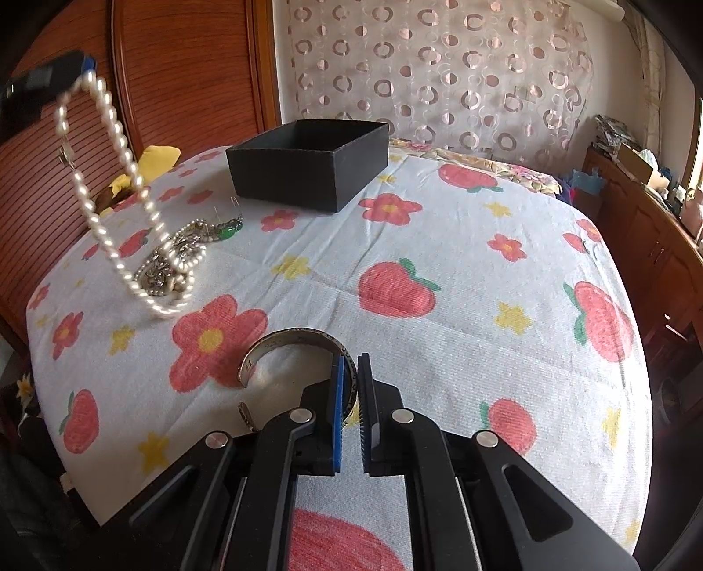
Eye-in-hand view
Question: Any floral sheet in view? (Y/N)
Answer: Y

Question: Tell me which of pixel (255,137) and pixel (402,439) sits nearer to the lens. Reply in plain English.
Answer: Pixel (402,439).

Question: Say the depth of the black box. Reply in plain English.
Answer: About 19.7 centimeters from the camera.

